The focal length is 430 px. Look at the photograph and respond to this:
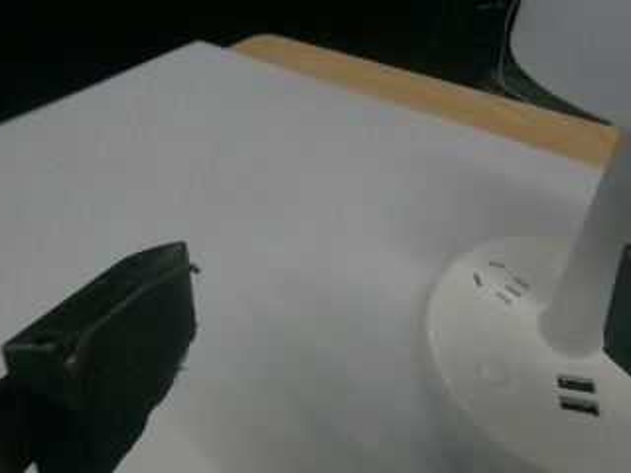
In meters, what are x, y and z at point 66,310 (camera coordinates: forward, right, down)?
(0.065, -0.036, 0.011)

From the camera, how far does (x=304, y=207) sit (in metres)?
0.283

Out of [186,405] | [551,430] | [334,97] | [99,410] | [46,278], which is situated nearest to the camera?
[99,410]

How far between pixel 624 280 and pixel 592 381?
9.5cm

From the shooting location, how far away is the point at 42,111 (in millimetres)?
425

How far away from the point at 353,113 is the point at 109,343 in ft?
1.083

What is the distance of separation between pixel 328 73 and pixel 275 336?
32.3 cm

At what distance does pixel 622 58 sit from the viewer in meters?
0.077

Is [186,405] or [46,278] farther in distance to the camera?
[46,278]

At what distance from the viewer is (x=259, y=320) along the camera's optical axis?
224mm

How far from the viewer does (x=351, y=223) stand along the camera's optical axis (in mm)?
268

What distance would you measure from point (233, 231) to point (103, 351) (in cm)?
21.4

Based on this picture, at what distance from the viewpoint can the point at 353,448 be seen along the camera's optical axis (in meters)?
0.173

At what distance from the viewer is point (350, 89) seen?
1.301ft

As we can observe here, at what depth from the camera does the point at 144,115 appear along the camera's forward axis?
0.399 meters

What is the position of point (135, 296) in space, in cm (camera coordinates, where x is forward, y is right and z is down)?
(6.9, -2.8, 0.9)

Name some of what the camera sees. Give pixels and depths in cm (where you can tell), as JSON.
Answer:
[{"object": "slim upright stem", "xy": [628, 237]}, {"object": "round button", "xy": [493, 373], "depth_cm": 15.8}]

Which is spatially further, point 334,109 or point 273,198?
point 334,109
